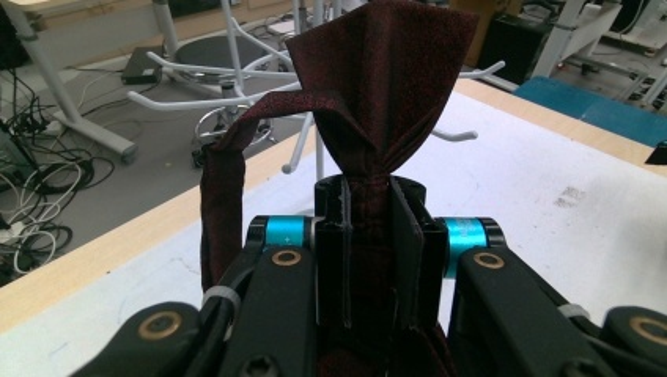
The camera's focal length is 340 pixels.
The camera's distance to point (x=81, y=148) comes out to 5.0 ft.
For point (x=441, y=54) versus point (x=87, y=63), the deeper object is point (x=87, y=63).
Given point (x=615, y=58) and point (x=192, y=330), the farther one from the lens is point (x=615, y=58).
Point (x=524, y=91) and point (x=5, y=261) differ in depth, and the closer of them is point (x=5, y=261).
Point (x=5, y=261) and point (x=192, y=330) sit about 4.8 ft from each other.
